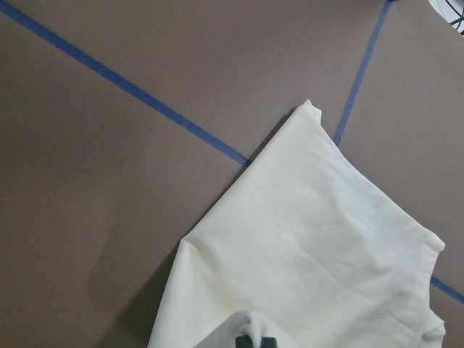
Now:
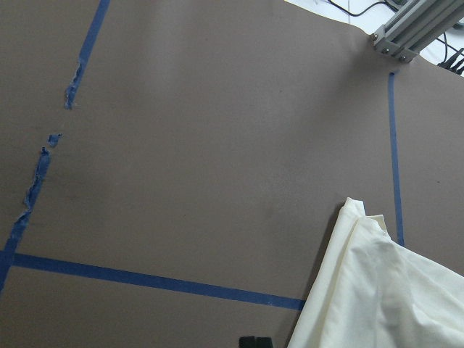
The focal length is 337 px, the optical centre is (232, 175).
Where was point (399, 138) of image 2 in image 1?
[373, 56]
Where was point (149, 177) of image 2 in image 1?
out of view
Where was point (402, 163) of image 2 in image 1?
[367, 78]
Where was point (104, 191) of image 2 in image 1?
out of view
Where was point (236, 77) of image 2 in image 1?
out of view
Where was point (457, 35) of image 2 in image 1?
out of view
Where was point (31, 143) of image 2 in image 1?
out of view
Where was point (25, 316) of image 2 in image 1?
out of view
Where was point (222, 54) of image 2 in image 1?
out of view
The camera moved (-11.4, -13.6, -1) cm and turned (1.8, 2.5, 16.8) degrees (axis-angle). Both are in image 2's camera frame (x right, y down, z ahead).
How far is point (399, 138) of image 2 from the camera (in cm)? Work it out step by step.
Same point in image 1: (373, 56)
Lens distortion: small
With the camera's turn undone = (373, 56) rotated by (-1.8, -2.5, -16.8) degrees = (317, 37)
Parallax in y = 37 - 138 = -101 px
Pixels from centre = 37 - 175 = -138 px
Depth = (focal length * move down - pixels from centre * move ahead) / parallax = (337 * (-13.6) - (-138) * (-1)) / (-101) = (-4583.2 - 138) / (-101) = -4721.2 / (-101) = 46.7 cm
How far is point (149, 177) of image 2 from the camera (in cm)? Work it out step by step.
Same point in image 1: out of view, so can't triangulate
Estimated depth ~ 33.0 cm
